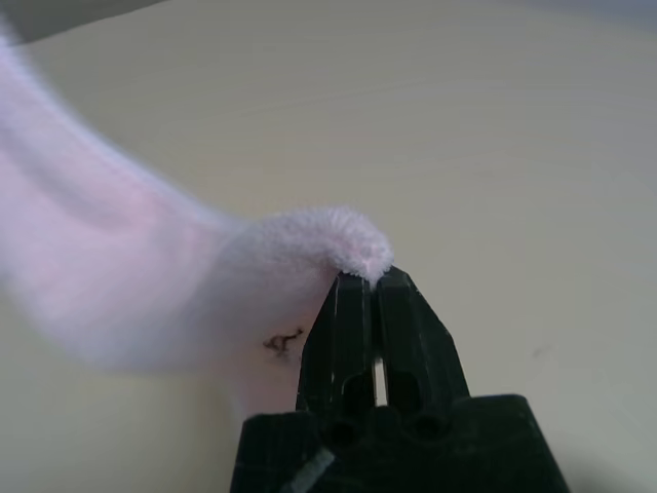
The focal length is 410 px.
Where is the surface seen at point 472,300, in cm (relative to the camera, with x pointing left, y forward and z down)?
(-11.9, 32.1, 4.3)

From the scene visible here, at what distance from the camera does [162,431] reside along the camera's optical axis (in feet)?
0.81

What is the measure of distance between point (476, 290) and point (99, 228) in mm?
272

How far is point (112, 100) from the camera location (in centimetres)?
44.7

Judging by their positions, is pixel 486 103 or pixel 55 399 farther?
pixel 486 103

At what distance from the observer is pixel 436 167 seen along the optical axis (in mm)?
414

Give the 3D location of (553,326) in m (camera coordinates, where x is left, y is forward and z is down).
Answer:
(-0.179, 0.312, 0.062)

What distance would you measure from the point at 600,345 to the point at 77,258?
1.160 ft

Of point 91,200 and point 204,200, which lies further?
point 204,200

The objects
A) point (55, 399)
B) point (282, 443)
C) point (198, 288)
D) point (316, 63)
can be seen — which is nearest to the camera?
point (282, 443)

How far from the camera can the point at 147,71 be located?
48.5 cm

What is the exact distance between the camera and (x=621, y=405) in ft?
0.91

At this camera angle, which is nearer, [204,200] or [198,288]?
[198,288]

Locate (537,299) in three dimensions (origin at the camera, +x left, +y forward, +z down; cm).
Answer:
(-17.4, 32.6, 4.3)

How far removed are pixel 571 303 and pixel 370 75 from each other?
1.159ft

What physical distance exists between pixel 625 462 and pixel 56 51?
69.0cm

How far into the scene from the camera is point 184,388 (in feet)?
0.85

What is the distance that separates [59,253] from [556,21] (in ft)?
2.56

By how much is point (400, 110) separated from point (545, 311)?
0.27 metres

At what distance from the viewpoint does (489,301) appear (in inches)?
12.66

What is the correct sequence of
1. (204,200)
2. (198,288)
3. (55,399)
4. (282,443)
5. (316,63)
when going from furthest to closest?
(316,63)
(204,200)
(55,399)
(198,288)
(282,443)

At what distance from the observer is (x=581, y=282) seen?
13.30 inches

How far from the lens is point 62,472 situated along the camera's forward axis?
23.4cm
